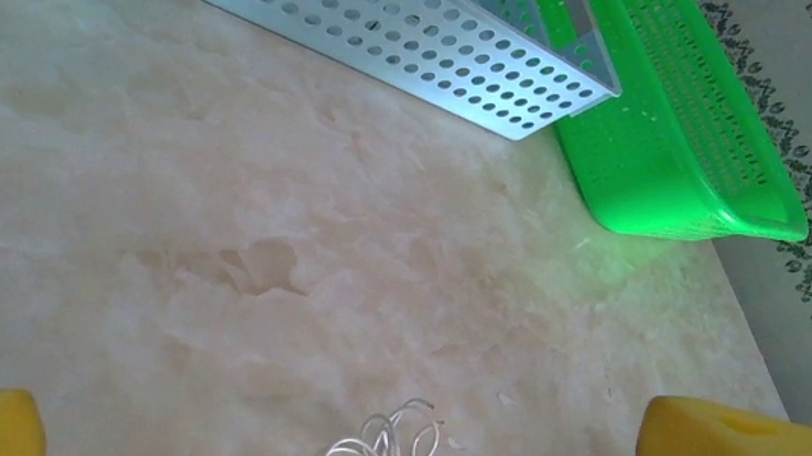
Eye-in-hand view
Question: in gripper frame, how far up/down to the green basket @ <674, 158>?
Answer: down: 0.08 meters

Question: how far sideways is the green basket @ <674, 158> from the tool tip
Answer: right: 0.23 meters

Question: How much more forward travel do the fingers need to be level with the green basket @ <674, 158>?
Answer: 0.31 meters

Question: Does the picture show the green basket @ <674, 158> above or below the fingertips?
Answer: above

